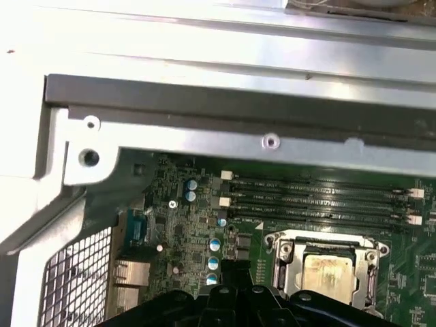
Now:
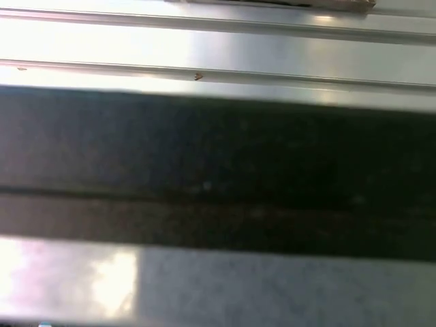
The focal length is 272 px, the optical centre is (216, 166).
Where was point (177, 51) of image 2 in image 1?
[296, 55]
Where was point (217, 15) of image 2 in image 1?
[328, 27]
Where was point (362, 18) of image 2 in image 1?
out of view
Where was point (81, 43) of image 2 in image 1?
[220, 46]
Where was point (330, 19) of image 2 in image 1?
[418, 32]
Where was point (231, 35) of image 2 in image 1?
[339, 44]
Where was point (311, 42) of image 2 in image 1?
[402, 51]
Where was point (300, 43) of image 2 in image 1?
[392, 52]
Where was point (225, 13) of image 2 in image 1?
[334, 25]
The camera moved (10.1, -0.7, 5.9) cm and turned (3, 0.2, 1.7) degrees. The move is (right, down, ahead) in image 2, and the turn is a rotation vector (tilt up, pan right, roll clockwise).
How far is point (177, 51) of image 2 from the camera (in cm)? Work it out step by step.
In image 1: (296, 55)
Lens distortion: small
Without the rotation = (296, 55) rotated by (-3, -0.2, -1.7) degrees = (290, 69)
Shift in x = 290 - 177 = 113 px
Pixels from centre = 290 - 216 = 74 px
Depth = (focal length * move right - pixels from centre * move ahead) / shift = (272 * 10.1 - 74 * 5.9) / 113 = (2747.2 - 436.6) / 113 = 2310.6 / 113 = 20.4 cm
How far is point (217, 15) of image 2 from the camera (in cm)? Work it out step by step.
In image 1: (328, 27)
Lens distortion: small
Without the rotation = (328, 27) rotated by (-3, -0.2, -1.7) degrees = (320, 42)
Shift in x = 320 - 217 = 103 px
Pixels from centre = 320 - 216 = 104 px
Depth = (focal length * move right - pixels from centre * move ahead) / shift = (272 * 10.1 - 104 * 5.9) / 103 = (2747.2 - 613.6) / 103 = 2133.6 / 103 = 20.7 cm
